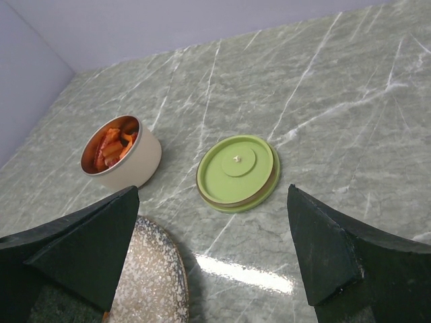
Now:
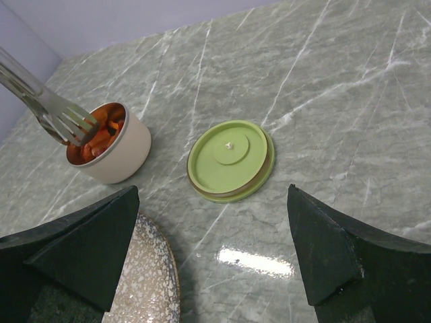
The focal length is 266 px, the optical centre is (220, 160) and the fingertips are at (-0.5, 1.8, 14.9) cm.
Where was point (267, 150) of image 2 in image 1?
[273, 163]
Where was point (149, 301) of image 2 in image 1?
[158, 305]
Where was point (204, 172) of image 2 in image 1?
[212, 183]
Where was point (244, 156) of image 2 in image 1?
[251, 169]
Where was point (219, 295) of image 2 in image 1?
[225, 300]
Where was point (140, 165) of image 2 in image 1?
[150, 175]
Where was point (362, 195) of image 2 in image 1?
[363, 208]
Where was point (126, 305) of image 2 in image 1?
[135, 309]
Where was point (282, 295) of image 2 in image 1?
[286, 301]
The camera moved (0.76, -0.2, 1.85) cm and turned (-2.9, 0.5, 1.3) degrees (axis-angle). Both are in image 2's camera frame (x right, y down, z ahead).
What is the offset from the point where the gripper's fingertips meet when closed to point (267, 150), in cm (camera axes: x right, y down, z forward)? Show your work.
In image 1: (273, 163)
Lens distortion: small
Corrected for the turn = (273, 163) rotated by (2.9, -0.5, -1.3) degrees = (271, 148)
Disparity in x = 271 - 267 = 4 px, too small to triangulate
Estimated depth: about 30.4 cm
Right of the camera = (x - centre x) * depth / focal length = (267 - 220) * 30.4 / 266 = 5.4 cm
Down from the camera = (y - centre y) * depth / focal length = (150 - 160) * 30.4 / 266 = -1.1 cm
From the fingertips = (right, down, depth) - fingertips = (5.4, -1.1, 30.4) - (-0.5, 1.8, 14.9) = (5.9, -2.9, 15.5) cm
Between the fingers? no
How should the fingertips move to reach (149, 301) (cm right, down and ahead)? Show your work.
In image 1: (158, 305)
Lens distortion: small
Corrected for the turn = (158, 305) rotated by (2.9, -0.5, -1.3) degrees = (160, 290)
Disparity in x = 160 - 149 = 11 px
Pixels from centre = 160 - 220 = -60 px
Depth = (focal length * move right - pixels from centre * move ahead) / disparity = (266 * 0.76 - (-60) * 1.85) / 11 = (202.16 - (-111)) / 11 = 313.16 / 11 = 28.5 cm
Right of the camera: about -7.7 cm
Down from the camera: about 15.3 cm
From the fingertips = (right, down, depth) - fingertips = (-7.7, 15.3, 28.5) - (-0.5, 1.8, 14.9) = (-7.2, 13.5, 13.6) cm
Between the fingers? no
